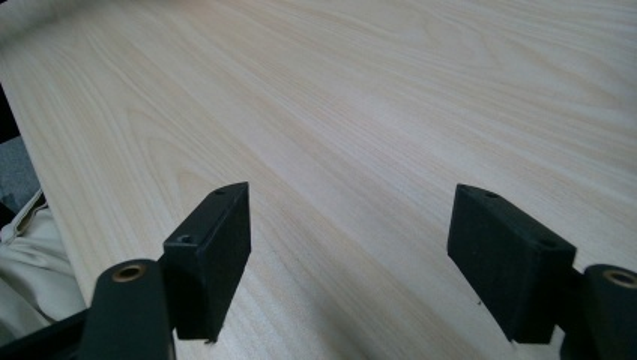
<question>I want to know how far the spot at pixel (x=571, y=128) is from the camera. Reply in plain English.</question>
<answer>147 mm.</answer>
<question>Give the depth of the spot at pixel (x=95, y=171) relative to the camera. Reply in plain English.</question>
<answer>It's 195 mm away.</answer>
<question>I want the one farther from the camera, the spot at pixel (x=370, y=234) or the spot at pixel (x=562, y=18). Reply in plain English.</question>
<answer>The spot at pixel (x=562, y=18) is deeper.</answer>
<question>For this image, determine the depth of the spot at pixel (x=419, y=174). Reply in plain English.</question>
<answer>Approximately 149 mm.</answer>
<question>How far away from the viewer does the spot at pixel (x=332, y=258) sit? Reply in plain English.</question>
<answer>I'd say 135 mm.</answer>
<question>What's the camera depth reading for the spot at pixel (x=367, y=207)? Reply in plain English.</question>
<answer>The depth is 145 mm.</answer>
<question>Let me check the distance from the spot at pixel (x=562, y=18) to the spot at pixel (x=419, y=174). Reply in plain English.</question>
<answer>Best guess: 138 mm.</answer>
